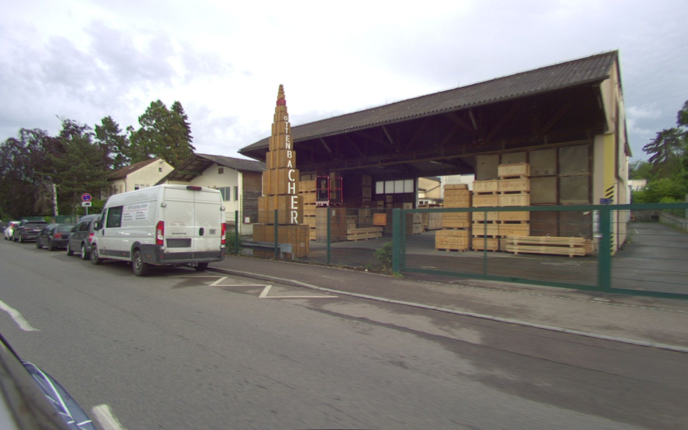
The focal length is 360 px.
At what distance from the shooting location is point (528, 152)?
1455 centimetres

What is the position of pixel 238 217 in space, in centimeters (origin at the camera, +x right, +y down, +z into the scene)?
(-402, 14, 1429)

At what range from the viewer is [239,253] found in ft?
45.9

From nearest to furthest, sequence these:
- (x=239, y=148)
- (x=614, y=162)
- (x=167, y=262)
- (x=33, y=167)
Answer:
(x=167, y=262) < (x=614, y=162) < (x=239, y=148) < (x=33, y=167)

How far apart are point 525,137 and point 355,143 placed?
9116 millimetres

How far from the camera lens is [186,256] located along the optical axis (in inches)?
387

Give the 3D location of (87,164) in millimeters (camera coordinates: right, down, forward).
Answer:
(-32513, -6204, 46276)

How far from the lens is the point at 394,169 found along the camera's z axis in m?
29.7

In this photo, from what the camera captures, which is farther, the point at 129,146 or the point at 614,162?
the point at 129,146

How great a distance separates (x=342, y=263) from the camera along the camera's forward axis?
34.8 feet

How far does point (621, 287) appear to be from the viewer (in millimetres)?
6490

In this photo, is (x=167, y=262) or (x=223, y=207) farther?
(x=223, y=207)

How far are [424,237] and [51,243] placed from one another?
20.7 metres

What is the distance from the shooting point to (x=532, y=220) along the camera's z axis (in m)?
14.6

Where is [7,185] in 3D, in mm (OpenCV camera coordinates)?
(-43621, -3636, 47117)

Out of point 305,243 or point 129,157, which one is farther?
point 129,157

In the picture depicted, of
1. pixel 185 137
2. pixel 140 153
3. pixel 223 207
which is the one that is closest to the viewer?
pixel 223 207

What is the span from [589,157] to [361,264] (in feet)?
32.2

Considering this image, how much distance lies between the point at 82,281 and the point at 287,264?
521cm

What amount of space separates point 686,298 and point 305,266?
27.3ft

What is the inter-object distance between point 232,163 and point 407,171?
14018 millimetres

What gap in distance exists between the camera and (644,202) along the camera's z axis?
20.6 feet

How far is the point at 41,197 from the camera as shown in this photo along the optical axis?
4275cm
